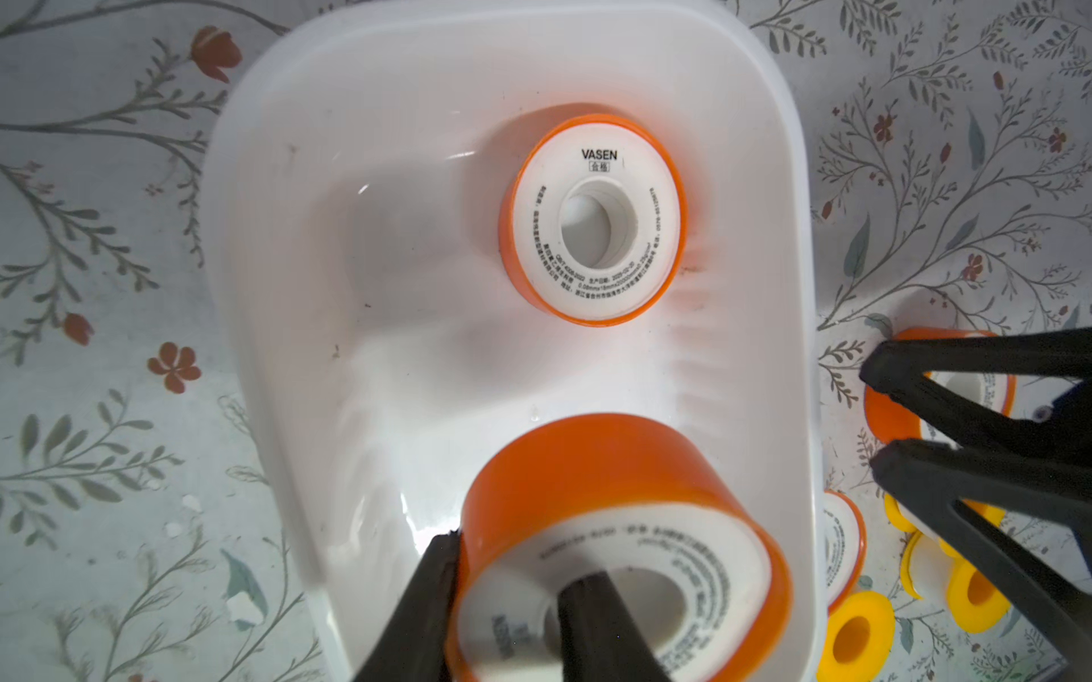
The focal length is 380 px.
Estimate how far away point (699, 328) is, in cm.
15.7
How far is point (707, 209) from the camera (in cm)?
13.9
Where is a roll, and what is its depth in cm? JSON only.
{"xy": [620, 522], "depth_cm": 6.6}
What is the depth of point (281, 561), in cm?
15.4
